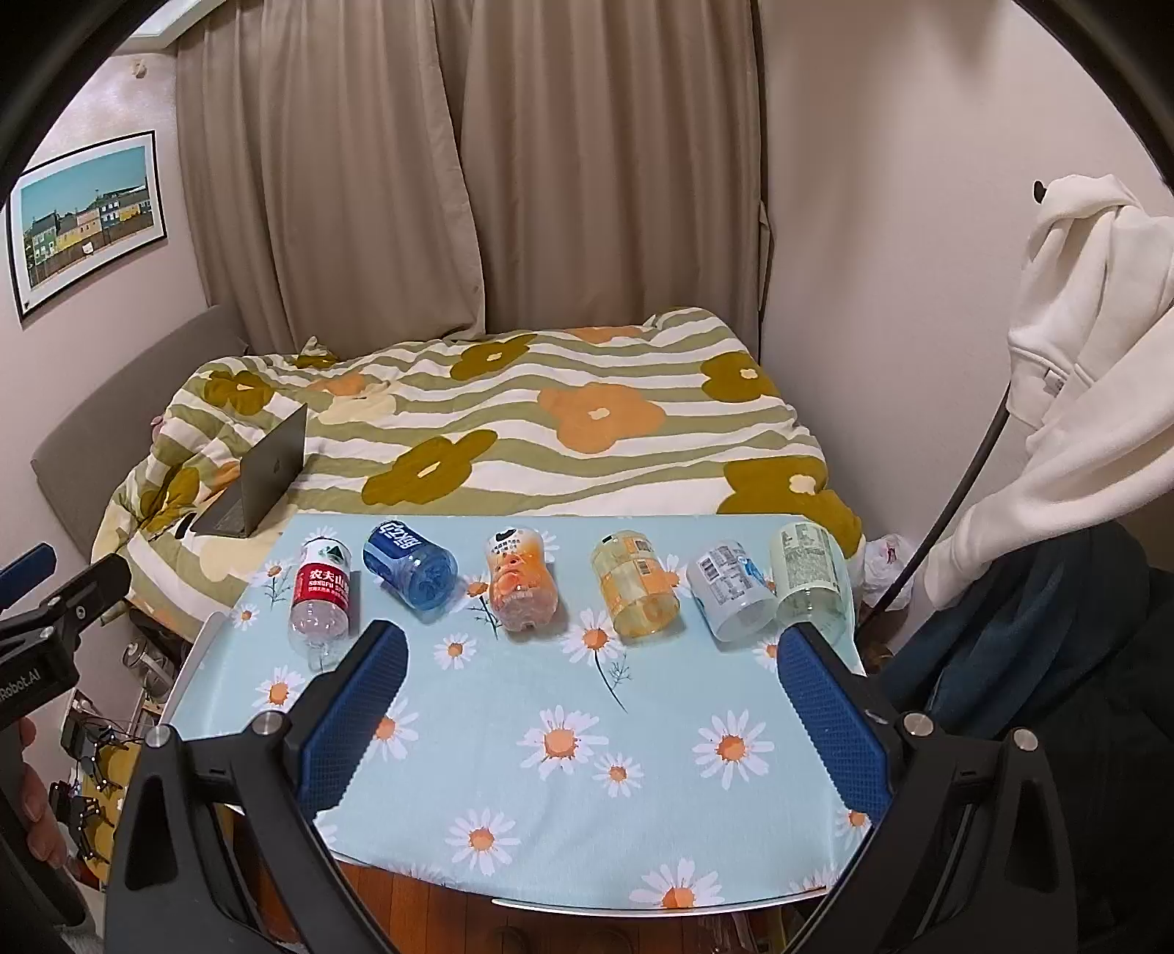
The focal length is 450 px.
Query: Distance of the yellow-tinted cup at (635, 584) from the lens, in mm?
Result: about 368mm
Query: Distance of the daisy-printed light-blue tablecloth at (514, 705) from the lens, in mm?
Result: about 345mm
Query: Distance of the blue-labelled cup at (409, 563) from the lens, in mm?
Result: about 394mm
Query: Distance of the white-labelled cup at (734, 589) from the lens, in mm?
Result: about 354mm
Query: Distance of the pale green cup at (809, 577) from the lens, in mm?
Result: about 353mm
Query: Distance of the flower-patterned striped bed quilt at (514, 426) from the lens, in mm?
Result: about 944mm
